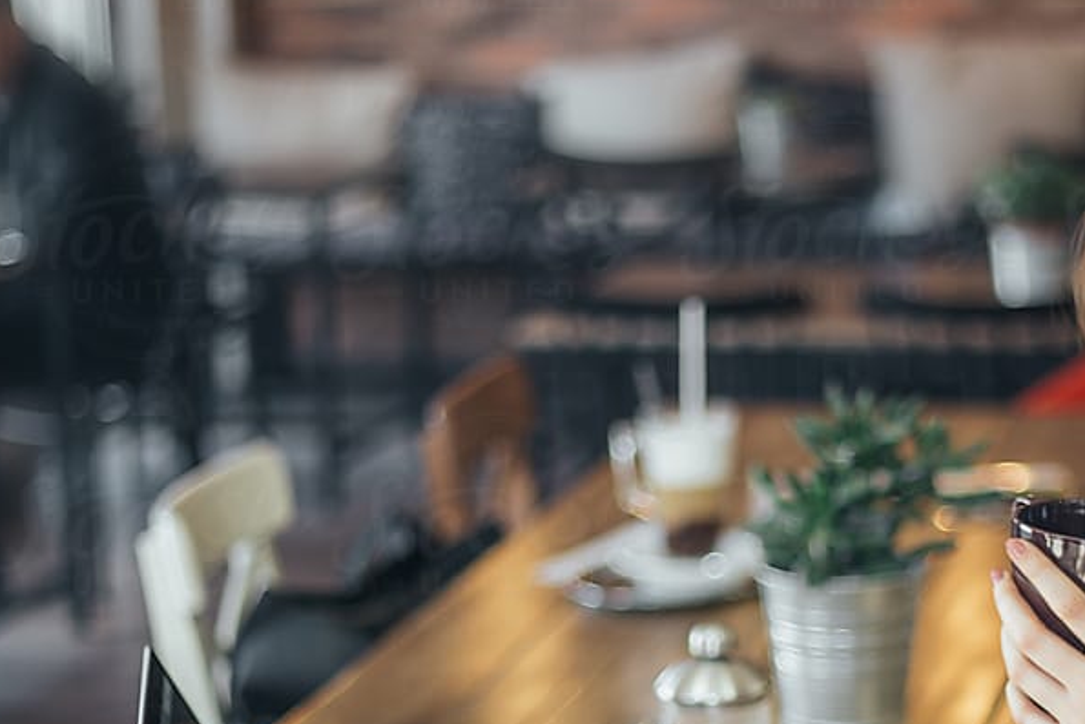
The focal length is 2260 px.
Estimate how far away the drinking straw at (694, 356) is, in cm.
233.2
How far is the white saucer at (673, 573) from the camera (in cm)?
230.9
